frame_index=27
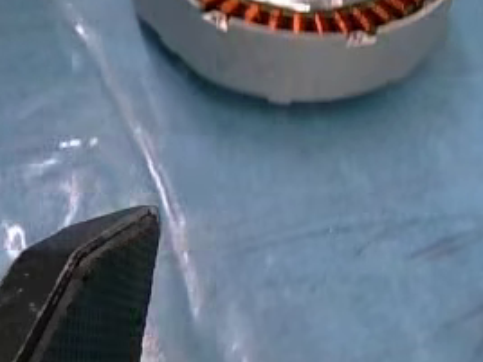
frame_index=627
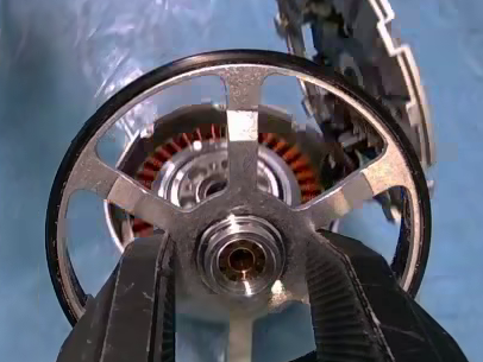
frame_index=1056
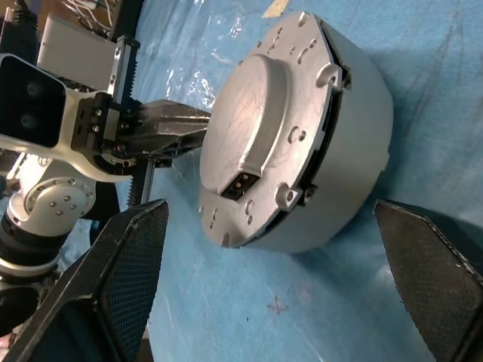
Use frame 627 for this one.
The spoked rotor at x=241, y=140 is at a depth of 3.9 inches.
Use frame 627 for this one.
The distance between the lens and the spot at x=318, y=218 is 3.9 inches.
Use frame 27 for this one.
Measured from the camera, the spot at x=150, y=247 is 3.9 inches away.
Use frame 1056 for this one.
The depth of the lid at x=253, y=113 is 3.8 inches.
